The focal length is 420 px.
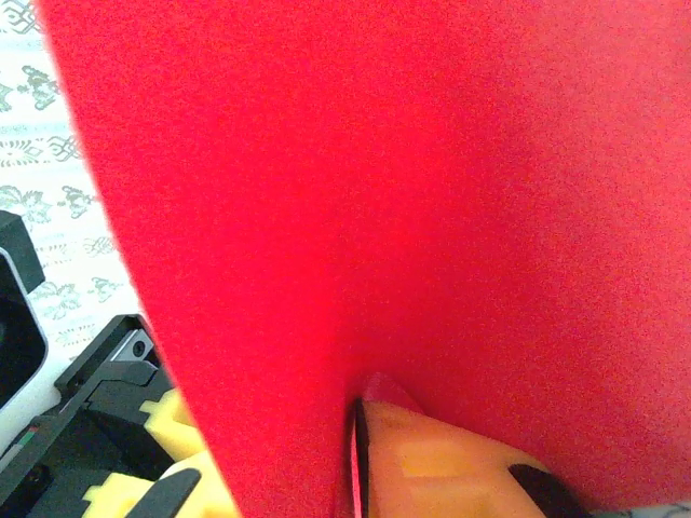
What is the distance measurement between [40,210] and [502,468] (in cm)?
64.0

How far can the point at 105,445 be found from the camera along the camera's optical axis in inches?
5.10

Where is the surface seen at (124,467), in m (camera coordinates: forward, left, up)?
(0.137, 0.073, -0.069)

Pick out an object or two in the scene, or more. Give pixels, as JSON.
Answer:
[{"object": "paper", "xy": [378, 194]}]

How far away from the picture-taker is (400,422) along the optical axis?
77 millimetres

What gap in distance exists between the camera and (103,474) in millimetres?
107

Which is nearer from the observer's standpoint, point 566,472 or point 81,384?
point 566,472

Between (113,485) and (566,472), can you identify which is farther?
(113,485)

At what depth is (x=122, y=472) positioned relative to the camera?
0.136m

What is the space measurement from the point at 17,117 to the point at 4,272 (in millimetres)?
508

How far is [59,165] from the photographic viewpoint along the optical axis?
1.719ft

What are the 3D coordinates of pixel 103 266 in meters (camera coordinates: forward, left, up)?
(0.612, 0.359, -0.011)

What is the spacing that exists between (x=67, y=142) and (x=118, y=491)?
54.7 centimetres

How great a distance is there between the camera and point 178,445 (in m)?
0.119

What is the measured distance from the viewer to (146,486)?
0.337 ft

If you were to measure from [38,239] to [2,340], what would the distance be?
0.539m

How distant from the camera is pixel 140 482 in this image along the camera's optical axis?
0.339 feet
